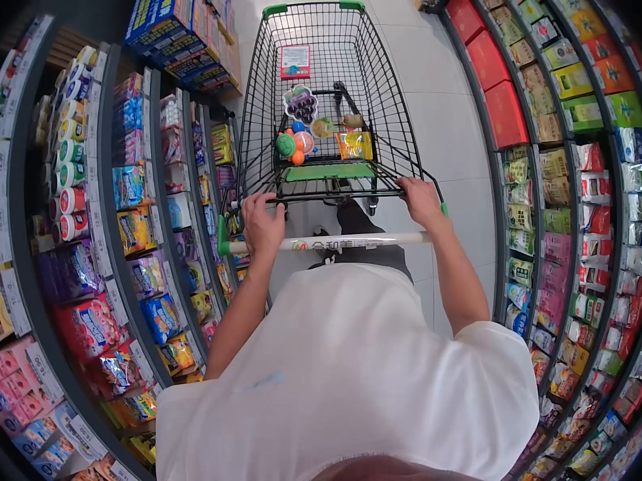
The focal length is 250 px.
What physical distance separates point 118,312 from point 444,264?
0.673 metres

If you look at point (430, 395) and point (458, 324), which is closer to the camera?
point (430, 395)

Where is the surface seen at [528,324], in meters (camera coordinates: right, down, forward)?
(1.263, 0.492, 1.027)

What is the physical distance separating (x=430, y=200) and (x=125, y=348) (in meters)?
0.737

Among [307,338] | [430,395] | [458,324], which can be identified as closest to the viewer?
[430,395]

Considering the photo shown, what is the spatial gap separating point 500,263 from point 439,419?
156.8 cm

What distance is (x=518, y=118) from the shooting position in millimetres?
883

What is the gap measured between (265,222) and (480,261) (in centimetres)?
137.6

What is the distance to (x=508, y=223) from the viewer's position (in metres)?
1.187

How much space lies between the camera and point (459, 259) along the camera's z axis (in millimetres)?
414

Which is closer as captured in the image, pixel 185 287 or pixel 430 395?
pixel 430 395

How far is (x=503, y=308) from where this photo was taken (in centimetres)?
127.1

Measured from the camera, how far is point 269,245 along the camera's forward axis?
455 mm

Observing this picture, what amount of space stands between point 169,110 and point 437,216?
2.981 feet

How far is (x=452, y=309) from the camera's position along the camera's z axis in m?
0.396

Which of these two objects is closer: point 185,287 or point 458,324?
point 458,324

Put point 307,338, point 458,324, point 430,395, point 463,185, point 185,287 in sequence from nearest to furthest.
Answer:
point 430,395
point 307,338
point 458,324
point 185,287
point 463,185

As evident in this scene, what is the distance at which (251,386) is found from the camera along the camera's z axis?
0.727ft

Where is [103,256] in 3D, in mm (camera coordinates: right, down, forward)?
(-444, 28, 357)

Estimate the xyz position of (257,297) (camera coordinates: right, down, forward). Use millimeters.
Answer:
(-113, 102, 426)

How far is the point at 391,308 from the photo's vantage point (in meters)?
0.325

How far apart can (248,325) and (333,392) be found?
9.92 inches

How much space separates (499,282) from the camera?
51.45 inches
